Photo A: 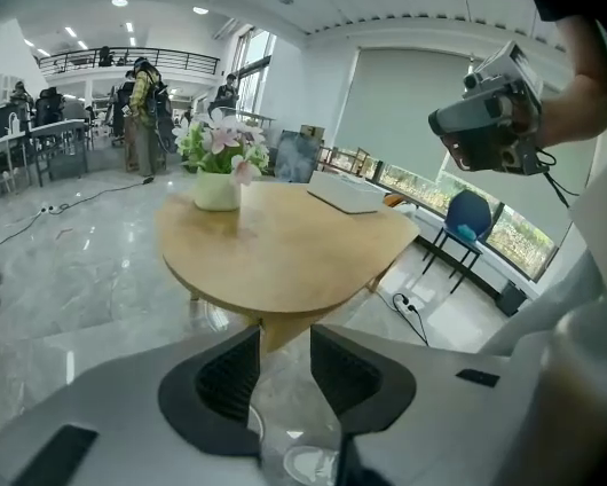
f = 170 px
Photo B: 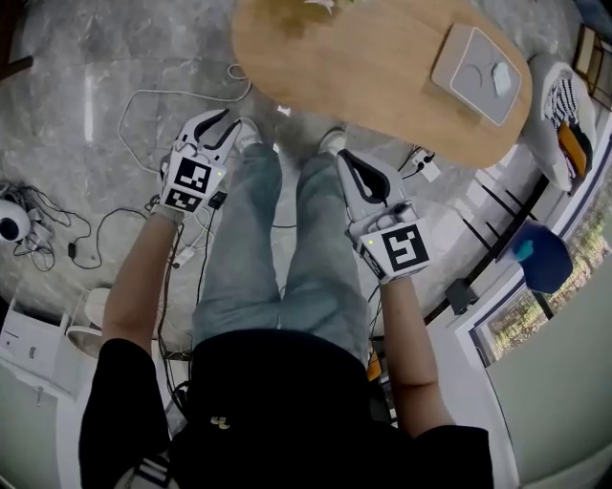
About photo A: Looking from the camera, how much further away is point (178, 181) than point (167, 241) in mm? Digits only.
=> 1452
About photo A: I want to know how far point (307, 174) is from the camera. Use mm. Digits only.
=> 2800
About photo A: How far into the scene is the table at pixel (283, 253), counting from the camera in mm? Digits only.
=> 279
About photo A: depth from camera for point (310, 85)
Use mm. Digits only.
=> 2565
